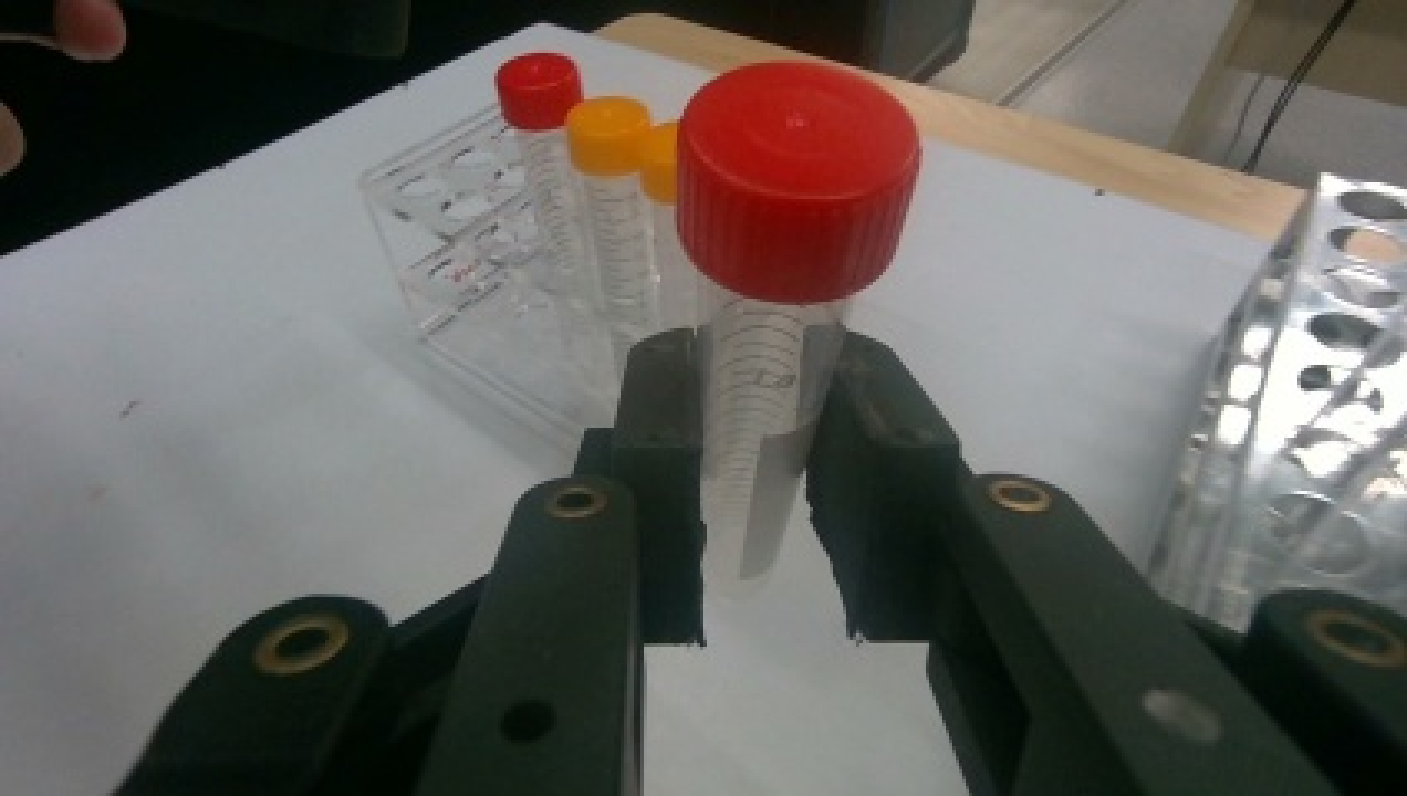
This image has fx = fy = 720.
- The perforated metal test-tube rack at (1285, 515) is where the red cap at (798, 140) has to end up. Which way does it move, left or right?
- right
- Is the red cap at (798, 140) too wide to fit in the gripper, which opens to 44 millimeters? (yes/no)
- no
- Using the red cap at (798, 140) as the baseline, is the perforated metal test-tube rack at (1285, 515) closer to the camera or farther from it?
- farther
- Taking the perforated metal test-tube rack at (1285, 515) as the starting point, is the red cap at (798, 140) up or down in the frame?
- up
